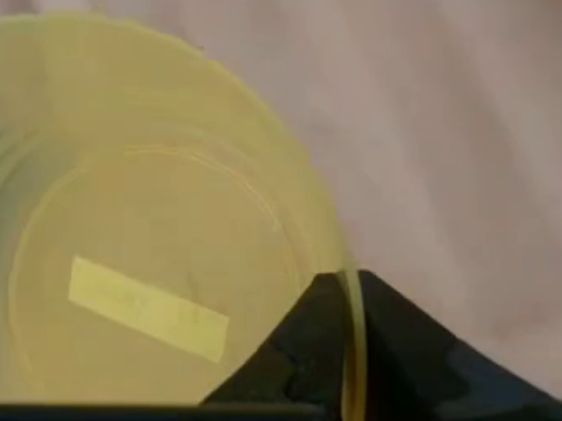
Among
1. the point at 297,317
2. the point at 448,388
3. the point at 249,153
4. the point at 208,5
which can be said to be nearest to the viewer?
the point at 448,388

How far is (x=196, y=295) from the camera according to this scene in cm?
13.9

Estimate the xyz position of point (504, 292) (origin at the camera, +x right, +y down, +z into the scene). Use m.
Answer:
(0.102, 0.037, 0.242)

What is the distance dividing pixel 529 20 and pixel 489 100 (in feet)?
0.152

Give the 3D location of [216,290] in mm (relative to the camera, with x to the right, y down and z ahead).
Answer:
(-17, 20, 137)

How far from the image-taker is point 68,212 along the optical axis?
0.476ft

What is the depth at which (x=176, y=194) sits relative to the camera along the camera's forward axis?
0.457 feet

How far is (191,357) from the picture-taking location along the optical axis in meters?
0.138

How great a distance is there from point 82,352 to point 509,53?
237mm

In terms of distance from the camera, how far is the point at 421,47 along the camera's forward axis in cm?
27.9

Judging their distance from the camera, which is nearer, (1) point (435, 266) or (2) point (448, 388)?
(2) point (448, 388)

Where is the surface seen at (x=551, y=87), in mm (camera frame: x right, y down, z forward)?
(130, -60, 255)

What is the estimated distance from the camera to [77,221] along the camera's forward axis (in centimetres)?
14.5

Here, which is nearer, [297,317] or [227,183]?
[297,317]

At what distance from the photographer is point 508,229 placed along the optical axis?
0.248m

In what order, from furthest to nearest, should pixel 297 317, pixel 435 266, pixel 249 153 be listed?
pixel 435 266
pixel 249 153
pixel 297 317

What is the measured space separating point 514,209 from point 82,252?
7.61 inches

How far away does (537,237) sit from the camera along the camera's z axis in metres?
0.243

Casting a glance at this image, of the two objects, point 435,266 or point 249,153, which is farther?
point 435,266

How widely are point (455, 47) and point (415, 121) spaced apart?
0.045 meters

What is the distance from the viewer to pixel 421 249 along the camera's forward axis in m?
0.258

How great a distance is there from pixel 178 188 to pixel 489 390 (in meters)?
0.097
